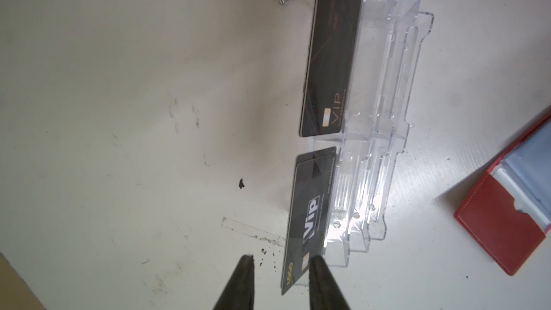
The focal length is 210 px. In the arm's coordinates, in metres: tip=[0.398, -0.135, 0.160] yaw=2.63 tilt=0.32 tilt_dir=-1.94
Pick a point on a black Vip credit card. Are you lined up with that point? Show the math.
Black Vip credit card: at (308, 219)
Spot straight below the gripper: (285, 227)
Gap right in the image ≈ 0.014 m
Gap up in the image ≈ -0.002 m
Image right, in the arm's axes = (cos(yaw), sin(yaw)) = (cos(2.63), sin(2.63)) = (-0.872, 0.490)
Image up, in the arm's axes = (-sin(yaw), cos(yaw)) = (-0.490, -0.872)
Move = gap right * image right + gap up * image up = 0.014 * (-0.872, 0.490) + (-0.002) * (-0.490, -0.872) = (-0.011, 0.009) m
Target = tip + move = (0.398, -0.135) + (-0.011, 0.009) = (0.387, -0.126) m
Distance to move = sqrt((-0.011)^2 + 0.009^2) = 0.014 m
Lined up (within 0.02 m)? 0.014 < 0.02, so yes
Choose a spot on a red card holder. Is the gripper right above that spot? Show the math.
Red card holder: at (505, 231)
Spot straight below the gripper: (285, 227)
Gap right in the image ≈ 0.236 m
Gap up in the image ≈ -0.058 m
Image right, in the arm's axes = (cos(yaw), sin(yaw)) = (cos(2.63), sin(2.63)) = (-0.872, 0.490)
Image up, in the arm's axes = (-sin(yaw), cos(yaw)) = (-0.490, -0.872)
Move = gap right * image right + gap up * image up = 0.236 * (-0.872, 0.490) + (-0.058) * (-0.490, -0.872) = (-0.177, 0.166) m
Target = tip + move = (0.398, -0.135) + (-0.177, 0.166) = (0.221, 0.031) m
Distance to move = sqrt((-0.177)^2 + 0.166^2) = 0.243 m
Lined up (within 0.02 m)? 0.243 >= 0.02, so no
